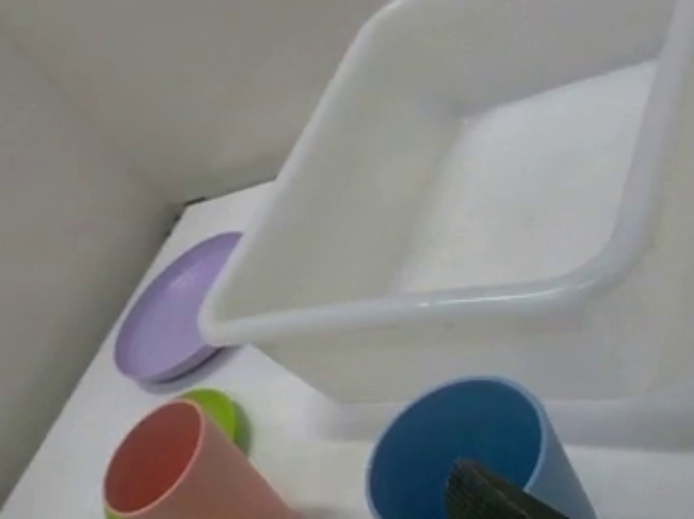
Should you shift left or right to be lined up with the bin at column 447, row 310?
Right, I think.

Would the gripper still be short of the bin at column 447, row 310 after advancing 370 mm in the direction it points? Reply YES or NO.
NO

